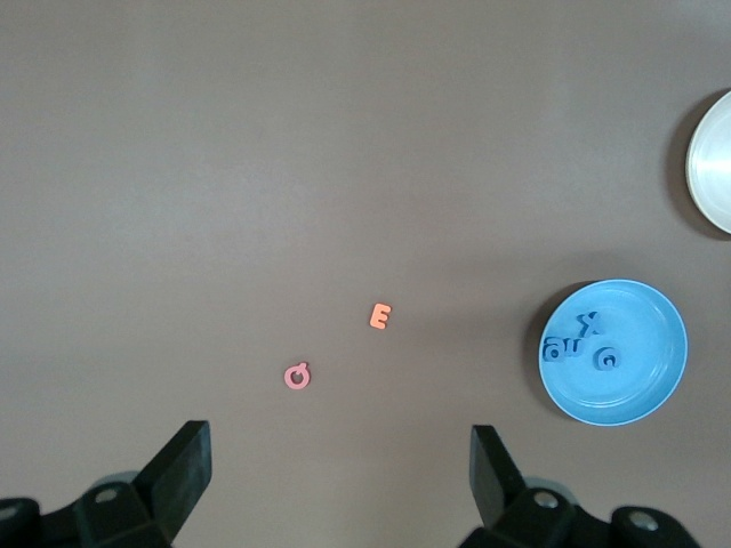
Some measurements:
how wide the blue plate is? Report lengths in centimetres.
19.2 centimeters
